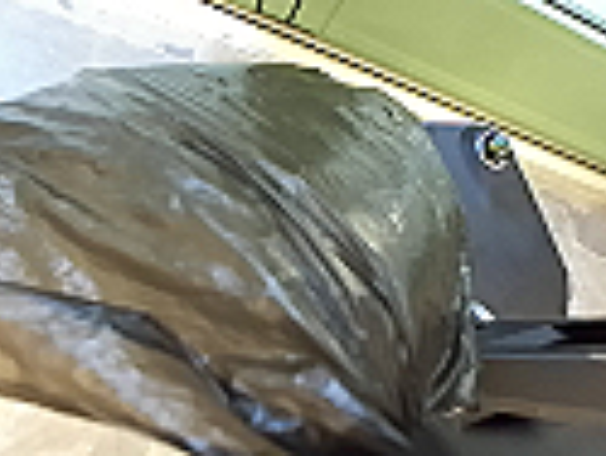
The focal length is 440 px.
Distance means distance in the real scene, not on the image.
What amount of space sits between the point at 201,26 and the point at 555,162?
0.915m

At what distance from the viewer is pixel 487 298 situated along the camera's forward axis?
1.879ft

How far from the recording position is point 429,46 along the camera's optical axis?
2.945ft

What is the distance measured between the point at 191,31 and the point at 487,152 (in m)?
0.587

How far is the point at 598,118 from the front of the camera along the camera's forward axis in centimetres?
104.6

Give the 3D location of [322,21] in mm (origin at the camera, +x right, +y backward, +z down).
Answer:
(38, -881, -413)

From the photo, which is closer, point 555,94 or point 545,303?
point 545,303

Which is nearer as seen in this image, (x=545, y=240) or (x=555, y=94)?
(x=545, y=240)

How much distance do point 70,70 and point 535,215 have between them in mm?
790

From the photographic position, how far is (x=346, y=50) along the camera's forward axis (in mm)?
945

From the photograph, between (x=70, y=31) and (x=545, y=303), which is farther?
(x=70, y=31)

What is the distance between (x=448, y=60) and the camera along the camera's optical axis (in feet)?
3.049

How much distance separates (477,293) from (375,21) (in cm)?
57.2

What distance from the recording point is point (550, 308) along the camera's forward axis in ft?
2.002

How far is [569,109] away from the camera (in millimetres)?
1027

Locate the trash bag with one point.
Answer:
[191,230]

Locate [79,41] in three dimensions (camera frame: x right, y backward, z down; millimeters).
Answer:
(-395, -767, -331)

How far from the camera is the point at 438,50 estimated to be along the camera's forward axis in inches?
35.64
